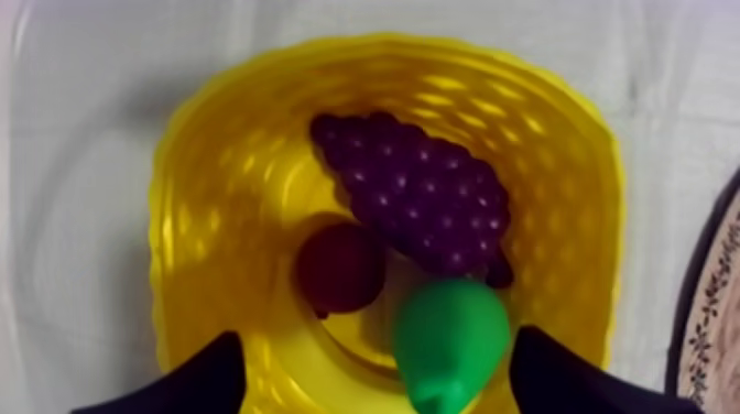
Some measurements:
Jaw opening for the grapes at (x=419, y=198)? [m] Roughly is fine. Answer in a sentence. The physical width of the grapes at (x=419, y=198) comes out to 0.06 m.
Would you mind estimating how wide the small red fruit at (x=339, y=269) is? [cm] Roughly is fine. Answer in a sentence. The span of the small red fruit at (x=339, y=269) from edge to edge is 5 cm.
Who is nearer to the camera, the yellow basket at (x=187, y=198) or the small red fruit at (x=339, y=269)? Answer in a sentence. Of the yellow basket at (x=187, y=198) and the small red fruit at (x=339, y=269), the camera is closer to the yellow basket.
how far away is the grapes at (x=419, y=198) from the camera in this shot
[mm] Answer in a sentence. The grapes at (x=419, y=198) appears at a camera distance of 221 mm.
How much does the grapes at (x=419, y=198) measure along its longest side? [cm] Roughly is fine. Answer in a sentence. The longest visible dimension of the grapes at (x=419, y=198) is 13 cm.
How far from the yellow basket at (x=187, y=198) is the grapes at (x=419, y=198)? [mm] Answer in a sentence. The Euclidean distance from the grapes at (x=419, y=198) to the yellow basket at (x=187, y=198) measures 115 mm.
